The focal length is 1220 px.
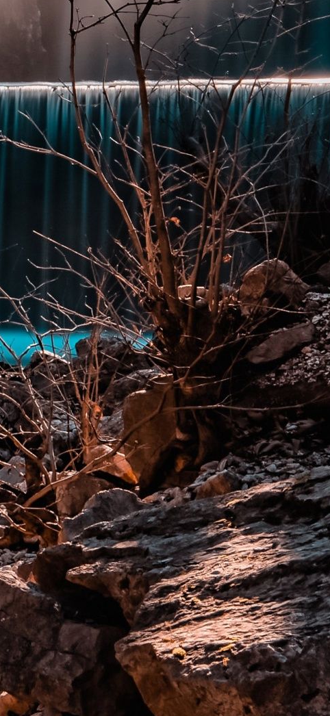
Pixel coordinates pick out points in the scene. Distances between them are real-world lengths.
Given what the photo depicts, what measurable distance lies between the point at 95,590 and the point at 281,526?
404mm

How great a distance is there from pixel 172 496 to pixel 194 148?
130 inches

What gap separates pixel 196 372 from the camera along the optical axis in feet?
11.0

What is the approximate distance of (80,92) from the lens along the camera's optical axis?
9.67 m

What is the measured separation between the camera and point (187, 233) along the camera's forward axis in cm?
344

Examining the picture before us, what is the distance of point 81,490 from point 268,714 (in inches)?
64.7

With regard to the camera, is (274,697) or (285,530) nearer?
(274,697)

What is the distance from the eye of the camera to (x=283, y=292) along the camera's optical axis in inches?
139

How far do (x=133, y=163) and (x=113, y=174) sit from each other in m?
1.50

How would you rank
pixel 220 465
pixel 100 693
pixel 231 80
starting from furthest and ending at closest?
pixel 231 80
pixel 220 465
pixel 100 693

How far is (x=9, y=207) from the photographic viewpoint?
10653 millimetres

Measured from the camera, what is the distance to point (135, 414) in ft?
11.3

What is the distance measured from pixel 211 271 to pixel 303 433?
18.9 inches

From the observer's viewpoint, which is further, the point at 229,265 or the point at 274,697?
the point at 229,265

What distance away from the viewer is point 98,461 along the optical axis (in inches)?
131

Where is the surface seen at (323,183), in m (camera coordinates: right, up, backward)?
(0.74, 0.82, -5.76)

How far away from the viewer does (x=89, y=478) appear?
3455 millimetres

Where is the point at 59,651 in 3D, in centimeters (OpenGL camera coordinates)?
(-21, -57, -241)

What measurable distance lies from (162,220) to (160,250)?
0.08 meters

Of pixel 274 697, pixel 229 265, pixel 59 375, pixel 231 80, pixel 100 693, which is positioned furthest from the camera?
pixel 231 80

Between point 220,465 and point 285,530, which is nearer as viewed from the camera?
point 285,530

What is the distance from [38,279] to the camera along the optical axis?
36.3ft

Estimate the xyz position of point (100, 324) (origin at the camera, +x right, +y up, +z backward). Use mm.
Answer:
(-179, 95, -3395)
